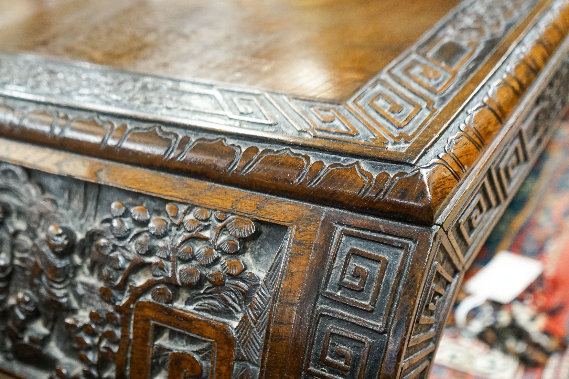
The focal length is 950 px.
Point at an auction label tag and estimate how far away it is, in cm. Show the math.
Pixel: (505, 277)
Opposite edges: (466, 291), (542, 264)
Span in the image = sqrt((542 - 466)**2 + (291 - 264)**2) = 81 px
Real span ~ 9.0 cm
Distance from the camera = focal length * real span / span in the image = 950 * 9.0 / 81 = 105.6 cm
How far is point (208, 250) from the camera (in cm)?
66.9
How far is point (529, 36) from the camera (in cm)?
73.2
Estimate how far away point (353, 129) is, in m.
0.655
